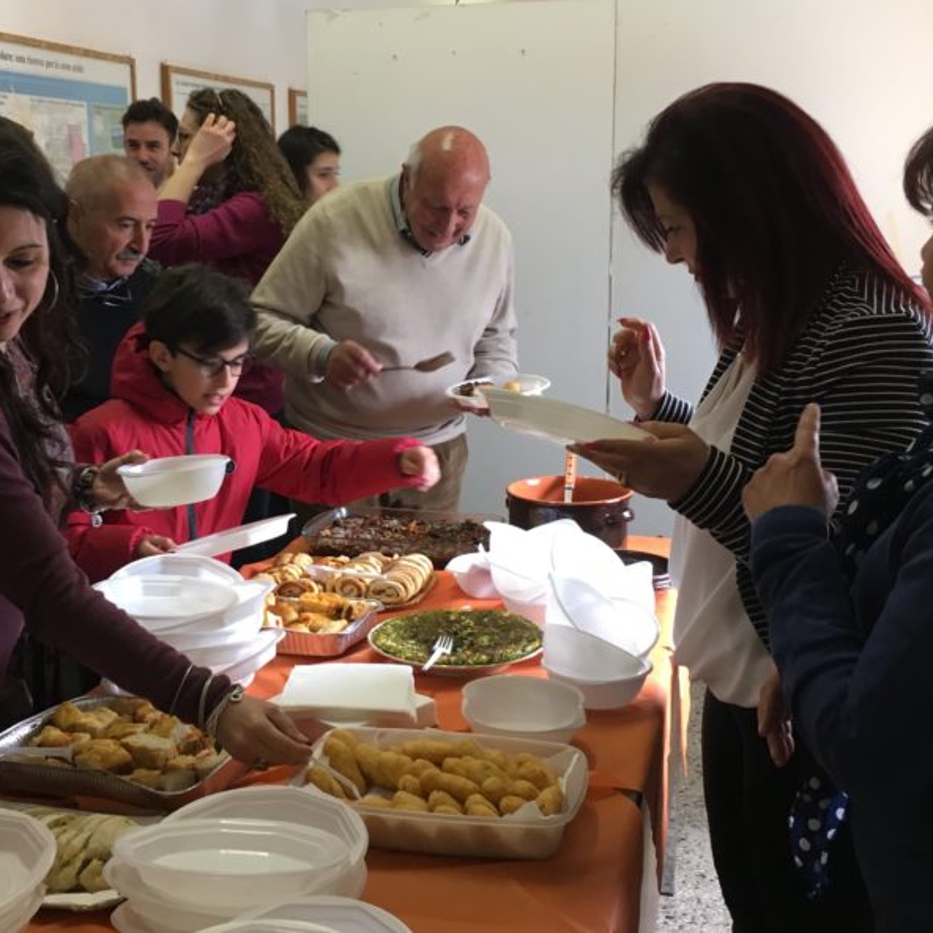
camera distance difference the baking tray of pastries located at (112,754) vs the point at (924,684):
0.41 metres
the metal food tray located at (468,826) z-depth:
1.58 metres
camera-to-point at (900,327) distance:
1.73 metres
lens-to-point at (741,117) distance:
1.80 metres
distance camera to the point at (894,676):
1.33 metres
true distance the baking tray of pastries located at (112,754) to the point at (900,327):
1.00 metres
